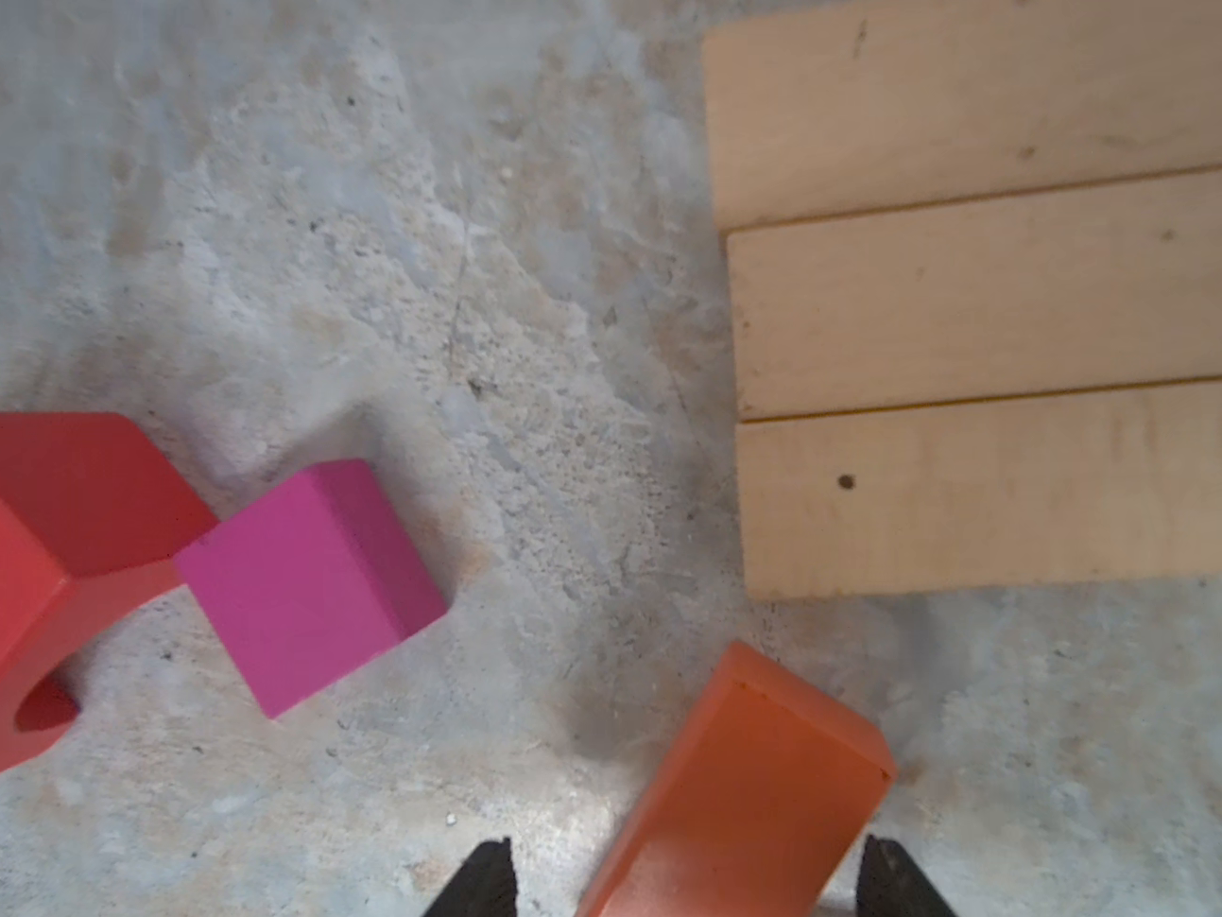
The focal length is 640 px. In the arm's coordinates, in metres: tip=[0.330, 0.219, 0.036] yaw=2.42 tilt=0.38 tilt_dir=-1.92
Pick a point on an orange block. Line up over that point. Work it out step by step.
Orange block: at (758, 804)
Where the gripper would land: (681, 863)
Gap right in the image ≈ 0.011 m
Gap up in the image ≈ 0.009 m
Image right, in the arm's axes = (cos(yaw), sin(yaw)) = (cos(2.42), sin(2.42)) = (-0.751, 0.661)
Image up, in the arm's axes = (-sin(yaw), cos(yaw)) = (-0.661, -0.751)
Move = gap right × image right + gap up × image up = 0.011 × (-0.751, 0.661) + 0.009 × (-0.661, -0.751) = (-0.014, 0.001) m
Goal = tip + move = (0.330, 0.219) + (-0.014, 0.001) = (0.316, 0.220) m
Length of the move = √((-0.014)² + 0.001²) = 0.014 m
Lined up before the move (within 0.02 m)? 0.014 < 0.02, so yes
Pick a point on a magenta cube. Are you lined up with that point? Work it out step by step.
Magenta cube: at (311, 582)
Where the gripper would land: (681, 863)
Gap right in the image ≈ -0.059 m
Gap up in the image ≈ 0.040 m
Image right, in the arm's axes = (cos(yaw), sin(yaw)) = (cos(2.42), sin(2.42)) = (-0.751, 0.661)
Image up, in the arm's axes = (-sin(yaw), cos(yaw)) = (-0.661, -0.751)
Move = gap right × image right + gap up × image up = -0.059 × (-0.751, 0.661) + 0.040 × (-0.661, -0.751) = (0.018, -0.069) m
Goal = tip + move = (0.330, 0.219) + (0.018, -0.069) = (0.348, 0.150) m
Length of the move = √(0.018² + (-0.069)²) = 0.071 m
Lined up (within 0.02 m)? 0.071 ≥ 0.02, so no
